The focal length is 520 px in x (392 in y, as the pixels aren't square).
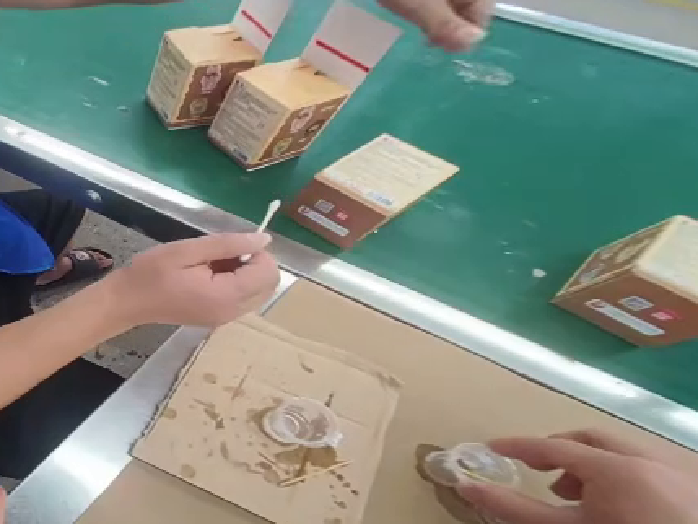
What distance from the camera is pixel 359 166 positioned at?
0.529 m

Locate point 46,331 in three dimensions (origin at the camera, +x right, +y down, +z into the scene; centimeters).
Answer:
(-16.7, 6.0, 29.8)

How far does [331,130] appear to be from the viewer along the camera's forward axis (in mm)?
659

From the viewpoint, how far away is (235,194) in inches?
21.49

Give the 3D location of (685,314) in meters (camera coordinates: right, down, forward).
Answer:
(0.216, 0.052, 0.590)

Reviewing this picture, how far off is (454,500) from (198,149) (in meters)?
0.435

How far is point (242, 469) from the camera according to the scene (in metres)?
0.375

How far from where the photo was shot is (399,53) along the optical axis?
80.7 cm

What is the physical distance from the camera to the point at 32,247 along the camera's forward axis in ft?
1.968

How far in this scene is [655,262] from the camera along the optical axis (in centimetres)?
58.0

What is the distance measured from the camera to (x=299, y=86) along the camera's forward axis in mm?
526

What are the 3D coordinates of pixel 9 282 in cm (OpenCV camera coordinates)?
(-33.4, 3.0, 50.7)

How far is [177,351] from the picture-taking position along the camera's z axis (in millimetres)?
408
